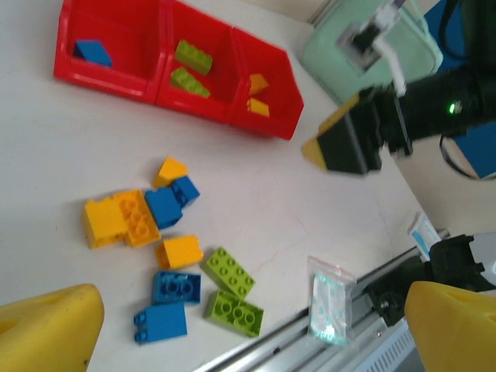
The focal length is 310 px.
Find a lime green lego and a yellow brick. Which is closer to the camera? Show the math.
Lime green lego: pixel (190, 56), depth ≈ 51.3 cm
Yellow brick: pixel (176, 252), depth ≈ 32.8 cm
Depths: 32.8 < 51.3
Closer to the camera: yellow brick
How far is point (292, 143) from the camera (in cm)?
58.5
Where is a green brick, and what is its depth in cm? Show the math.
Pixel: (226, 310)
Edges: (208, 302), (260, 323)
Size in the image = √((260 - 208)² + (323 - 302)²) = 56 px
Physical size ≈ 6.7 cm
Depth = focal length · physical size / size in the image = 310 · 6.7 / 56 = 37.1 cm
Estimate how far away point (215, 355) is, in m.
0.33
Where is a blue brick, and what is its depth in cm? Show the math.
Pixel: (163, 322)
Edges: (136, 326), (185, 319)
Size in the image = √((185 - 136)² + (326 - 319)²) = 49 px
Physical size ≈ 4.7 cm
Depth = focal length · physical size / size in the image = 310 · 4.7 / 49 = 29.7 cm
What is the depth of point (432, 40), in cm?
62.0
